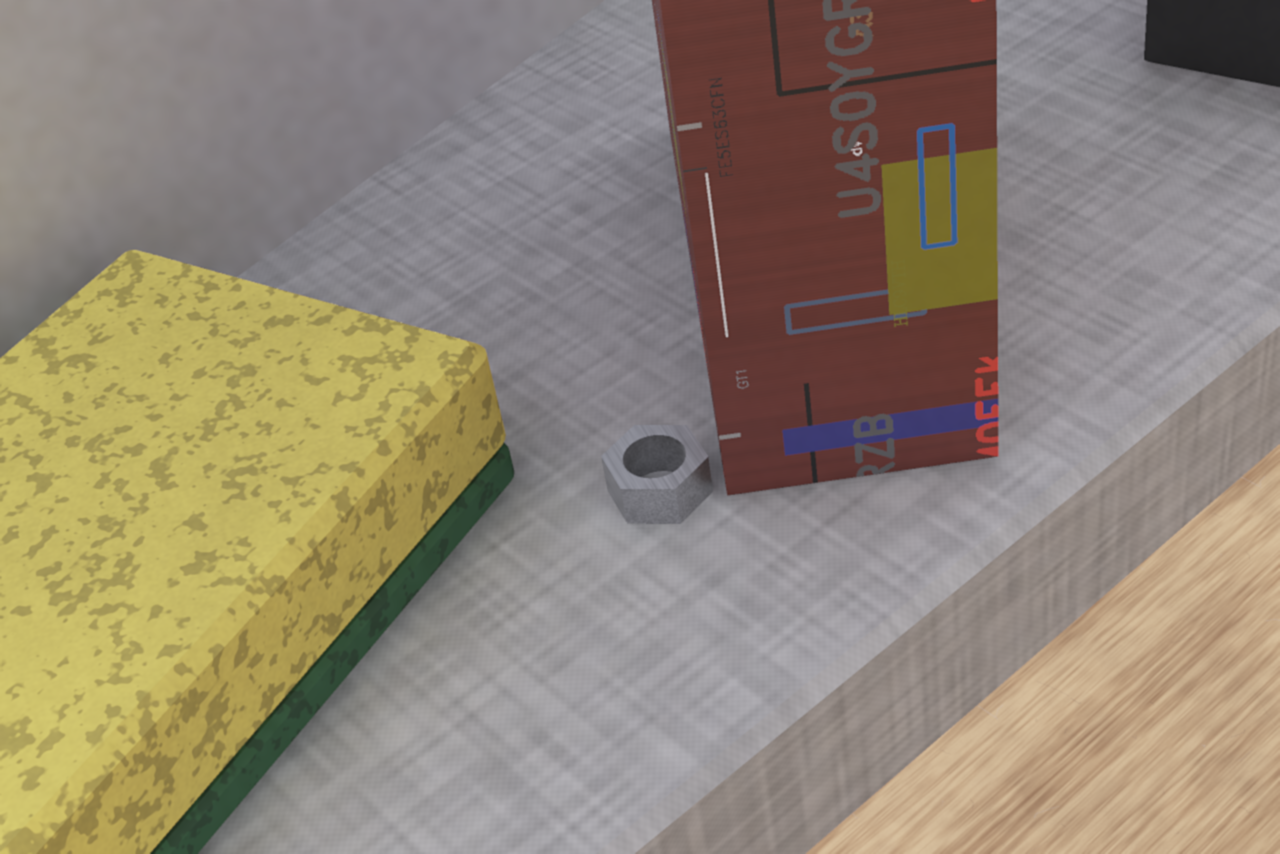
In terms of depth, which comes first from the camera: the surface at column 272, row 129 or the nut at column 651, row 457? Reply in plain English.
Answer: The nut at column 651, row 457 is closest.
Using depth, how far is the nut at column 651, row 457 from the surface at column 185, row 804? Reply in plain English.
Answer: Best guess: 8.0 cm.
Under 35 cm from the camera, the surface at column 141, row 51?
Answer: Yes
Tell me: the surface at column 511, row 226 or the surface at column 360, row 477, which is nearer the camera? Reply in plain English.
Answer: That's the surface at column 360, row 477.
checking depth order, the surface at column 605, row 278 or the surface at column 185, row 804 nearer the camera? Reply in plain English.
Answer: The surface at column 185, row 804 is closer.
